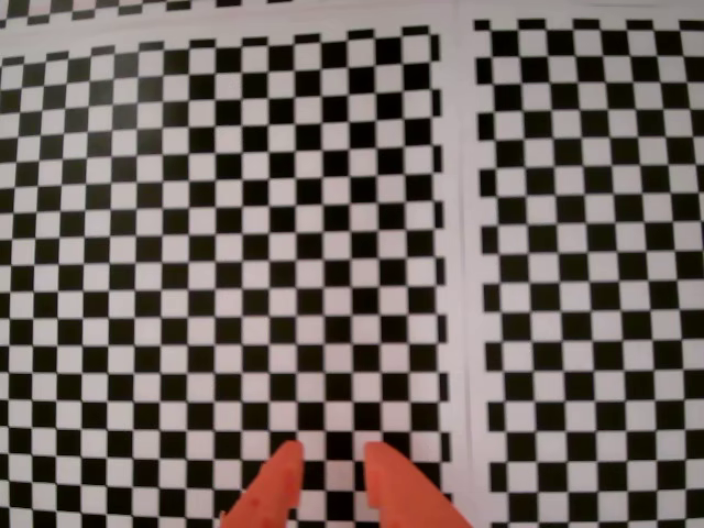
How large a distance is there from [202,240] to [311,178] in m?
0.03

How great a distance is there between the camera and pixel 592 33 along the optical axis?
100 millimetres

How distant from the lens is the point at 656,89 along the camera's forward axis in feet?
0.32

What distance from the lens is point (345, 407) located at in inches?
3.99

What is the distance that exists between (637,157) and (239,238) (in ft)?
0.35

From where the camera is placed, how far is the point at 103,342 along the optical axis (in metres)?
0.10

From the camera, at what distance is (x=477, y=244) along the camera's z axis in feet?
0.33

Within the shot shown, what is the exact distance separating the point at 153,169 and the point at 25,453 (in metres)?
0.09

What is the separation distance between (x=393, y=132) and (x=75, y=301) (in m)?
0.10

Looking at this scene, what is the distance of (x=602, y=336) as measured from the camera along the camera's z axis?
0.323 feet

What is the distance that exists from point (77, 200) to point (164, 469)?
0.08 meters

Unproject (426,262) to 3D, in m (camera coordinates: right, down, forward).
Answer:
(0.020, -0.002, 0.101)

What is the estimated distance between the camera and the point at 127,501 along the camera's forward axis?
104 mm

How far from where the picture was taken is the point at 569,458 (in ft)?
0.32

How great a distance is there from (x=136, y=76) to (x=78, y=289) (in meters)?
0.06

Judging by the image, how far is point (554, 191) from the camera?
99 mm

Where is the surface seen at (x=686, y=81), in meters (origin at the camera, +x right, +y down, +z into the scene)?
(0.089, -0.050, 0.098)

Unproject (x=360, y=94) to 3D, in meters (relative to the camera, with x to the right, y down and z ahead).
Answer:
(0.003, -0.047, 0.102)
